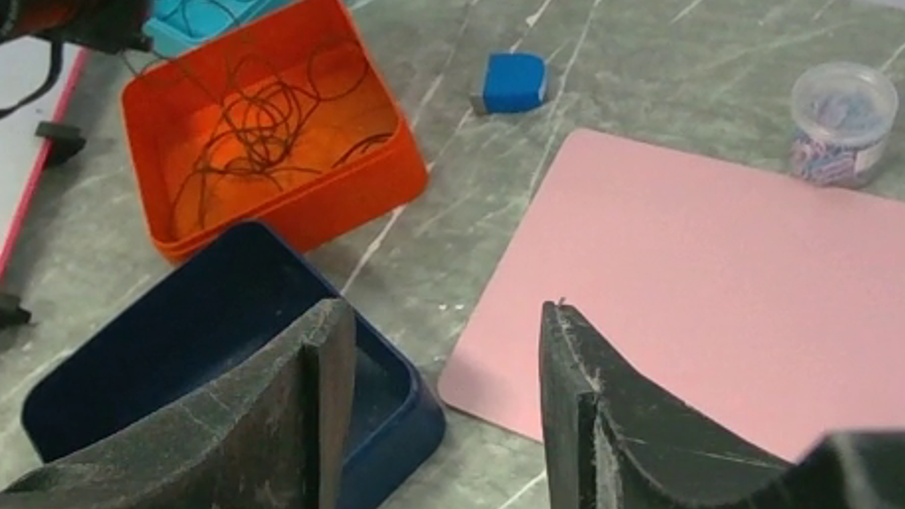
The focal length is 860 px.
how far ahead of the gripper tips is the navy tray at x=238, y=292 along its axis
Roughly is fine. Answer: About 24 cm.
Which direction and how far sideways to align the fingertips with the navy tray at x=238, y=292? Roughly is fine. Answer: 15 cm left.
